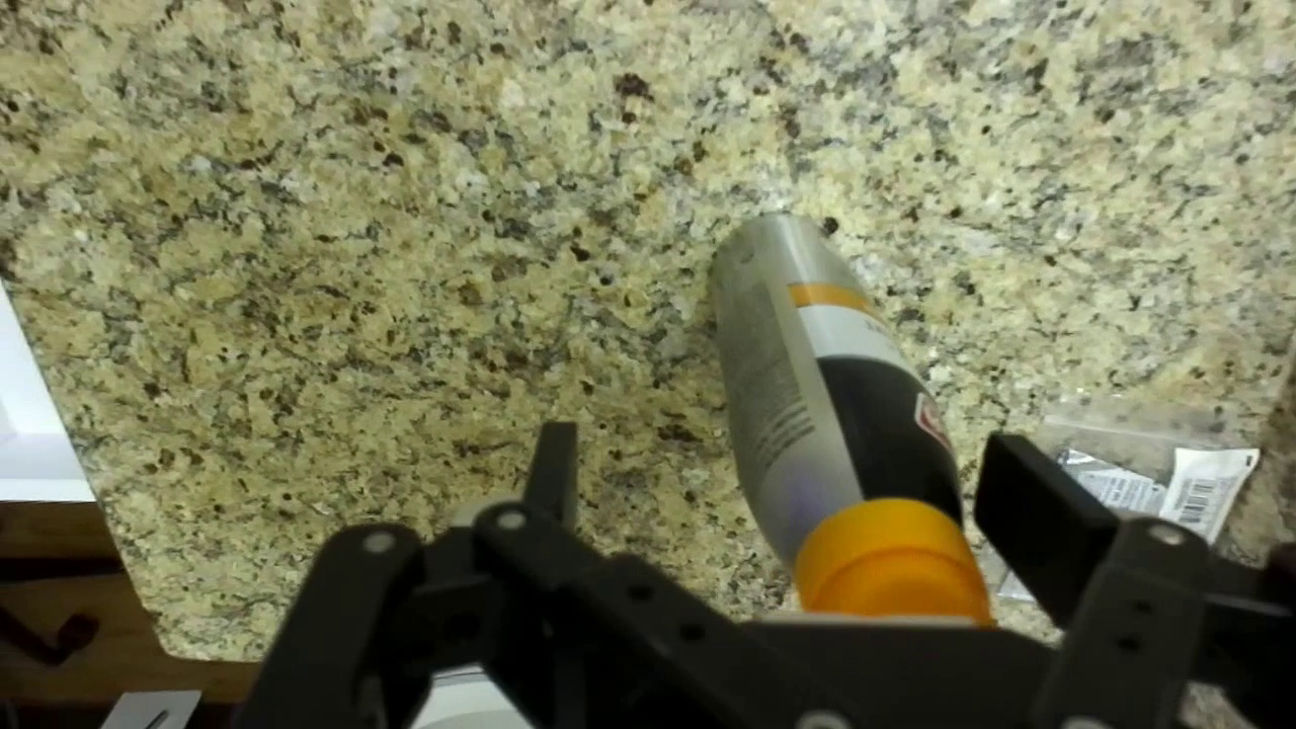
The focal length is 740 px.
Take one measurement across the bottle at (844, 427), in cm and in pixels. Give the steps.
Physical span ≈ 5.0 cm
Edge pixels: (734, 454), (936, 406)
Apparent span = √((936 - 734)² + (454 - 406)²) = 208 px
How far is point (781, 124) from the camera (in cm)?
27.3
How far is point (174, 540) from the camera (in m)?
0.379
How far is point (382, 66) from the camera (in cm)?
26.9
